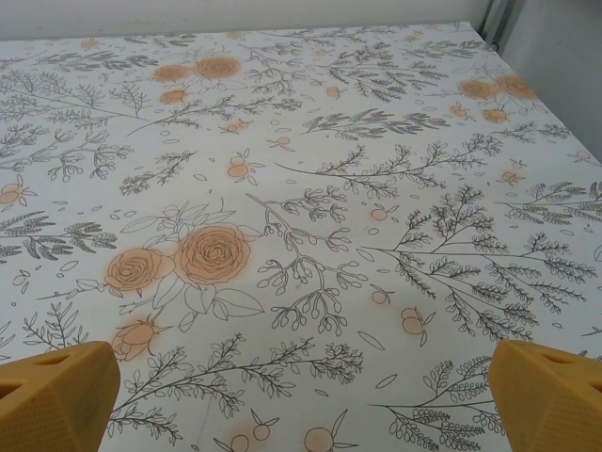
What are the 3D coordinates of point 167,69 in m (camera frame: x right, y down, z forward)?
(-0.118, -0.138, 0.325)

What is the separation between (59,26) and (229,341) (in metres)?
0.41

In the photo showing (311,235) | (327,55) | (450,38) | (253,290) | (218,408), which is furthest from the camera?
(450,38)

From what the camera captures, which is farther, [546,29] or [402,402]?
[546,29]

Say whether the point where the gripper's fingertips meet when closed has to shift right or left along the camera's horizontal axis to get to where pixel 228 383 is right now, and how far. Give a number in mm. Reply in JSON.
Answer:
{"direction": "left", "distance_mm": 32}

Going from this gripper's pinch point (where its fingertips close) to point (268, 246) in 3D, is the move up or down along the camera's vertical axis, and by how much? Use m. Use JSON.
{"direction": "up", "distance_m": 0.023}

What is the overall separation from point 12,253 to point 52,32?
312 mm

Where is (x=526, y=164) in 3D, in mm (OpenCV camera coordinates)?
(153, -41, 251)

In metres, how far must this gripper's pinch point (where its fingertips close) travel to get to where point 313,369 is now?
0.07

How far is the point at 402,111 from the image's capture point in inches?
11.35

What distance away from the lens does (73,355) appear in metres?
0.08

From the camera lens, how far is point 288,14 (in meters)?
0.41

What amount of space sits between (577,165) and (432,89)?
122mm

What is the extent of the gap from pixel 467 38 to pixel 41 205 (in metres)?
0.40

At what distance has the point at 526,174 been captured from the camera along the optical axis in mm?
243

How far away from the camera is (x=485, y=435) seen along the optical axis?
14.5 centimetres

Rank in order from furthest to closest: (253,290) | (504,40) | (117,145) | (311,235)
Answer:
1. (504,40)
2. (117,145)
3. (311,235)
4. (253,290)

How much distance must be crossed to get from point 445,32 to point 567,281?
298mm

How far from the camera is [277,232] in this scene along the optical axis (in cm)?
20.9

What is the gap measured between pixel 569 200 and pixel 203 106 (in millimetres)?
263

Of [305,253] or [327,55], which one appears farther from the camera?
[327,55]

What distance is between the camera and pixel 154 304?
0.589 ft

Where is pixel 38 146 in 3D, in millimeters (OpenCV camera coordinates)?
(-184, -55, 255)

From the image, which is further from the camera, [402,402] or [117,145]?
[117,145]

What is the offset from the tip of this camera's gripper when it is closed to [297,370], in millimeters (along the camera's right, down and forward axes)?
(-2, 29, 67)

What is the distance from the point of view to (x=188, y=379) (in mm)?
158

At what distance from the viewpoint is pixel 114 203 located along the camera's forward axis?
222 millimetres
